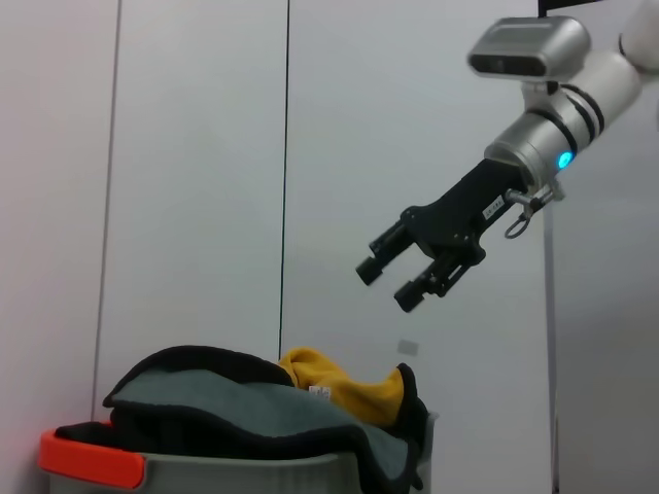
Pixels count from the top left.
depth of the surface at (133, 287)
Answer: About 621 mm.
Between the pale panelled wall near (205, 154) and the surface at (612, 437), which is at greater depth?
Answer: That would be the surface at (612, 437).
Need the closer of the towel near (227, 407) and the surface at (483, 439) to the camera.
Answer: Looks like the towel near (227, 407).
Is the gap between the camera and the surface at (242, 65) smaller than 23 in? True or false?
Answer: False
